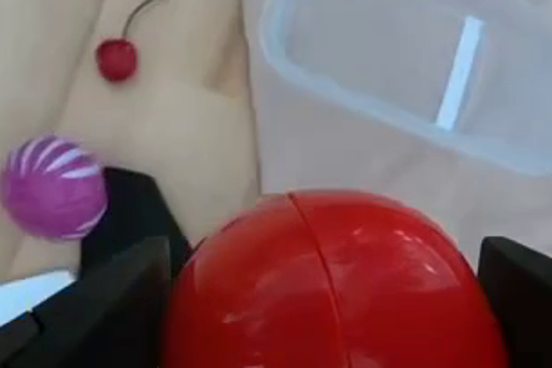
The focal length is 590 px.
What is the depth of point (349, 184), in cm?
35.8
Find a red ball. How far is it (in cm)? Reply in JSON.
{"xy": [331, 325], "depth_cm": 8.2}
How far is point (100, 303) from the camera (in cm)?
7.7
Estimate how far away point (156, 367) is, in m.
0.094
